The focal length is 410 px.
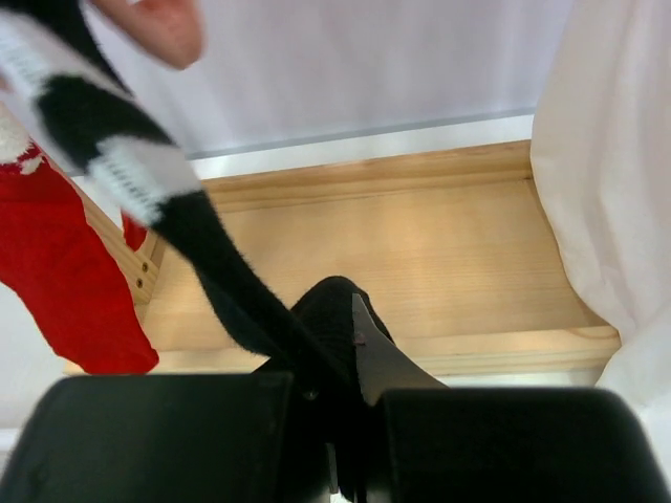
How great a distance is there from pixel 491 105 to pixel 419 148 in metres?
0.127

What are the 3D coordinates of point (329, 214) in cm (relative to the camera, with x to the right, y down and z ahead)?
(-1.3, -4.5, 48.8)

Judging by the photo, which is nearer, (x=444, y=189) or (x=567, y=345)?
(x=567, y=345)

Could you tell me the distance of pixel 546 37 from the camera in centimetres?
48.9

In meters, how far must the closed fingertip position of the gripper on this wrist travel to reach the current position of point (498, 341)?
0.213

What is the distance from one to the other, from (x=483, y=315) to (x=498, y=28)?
0.346 meters

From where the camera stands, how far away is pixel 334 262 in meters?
0.447

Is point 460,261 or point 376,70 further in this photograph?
point 376,70

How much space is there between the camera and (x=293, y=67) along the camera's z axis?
0.528 metres

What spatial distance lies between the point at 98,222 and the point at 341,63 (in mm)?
342

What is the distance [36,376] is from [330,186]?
0.384 metres

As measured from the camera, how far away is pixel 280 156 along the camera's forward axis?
578 millimetres

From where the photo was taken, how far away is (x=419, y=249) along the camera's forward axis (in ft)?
1.430

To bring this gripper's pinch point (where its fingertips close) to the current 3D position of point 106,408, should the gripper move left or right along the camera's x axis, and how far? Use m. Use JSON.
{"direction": "left", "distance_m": 0.020}

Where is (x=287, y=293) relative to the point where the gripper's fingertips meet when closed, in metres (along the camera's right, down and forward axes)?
(-0.057, 0.025, 0.286)

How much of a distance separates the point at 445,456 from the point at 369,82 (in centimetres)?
56.7

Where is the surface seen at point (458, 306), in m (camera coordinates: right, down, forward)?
(0.112, 0.052, 0.391)

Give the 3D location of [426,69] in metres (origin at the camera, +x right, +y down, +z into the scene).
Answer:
(0.110, -0.236, 0.526)

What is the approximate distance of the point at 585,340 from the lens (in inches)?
12.05

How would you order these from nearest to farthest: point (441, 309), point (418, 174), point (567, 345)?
point (567, 345), point (441, 309), point (418, 174)

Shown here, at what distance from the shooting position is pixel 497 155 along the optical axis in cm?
43.9

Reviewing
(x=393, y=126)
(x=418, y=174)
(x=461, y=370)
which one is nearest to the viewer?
(x=461, y=370)

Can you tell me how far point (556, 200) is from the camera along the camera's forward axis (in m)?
0.394

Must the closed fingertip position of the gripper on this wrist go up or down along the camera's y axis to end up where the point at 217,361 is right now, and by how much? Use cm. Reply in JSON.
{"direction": "down", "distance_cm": 7.5}

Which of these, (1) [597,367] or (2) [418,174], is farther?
(2) [418,174]

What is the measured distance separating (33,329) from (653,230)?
2.030ft

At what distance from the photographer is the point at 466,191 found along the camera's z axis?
47.0cm
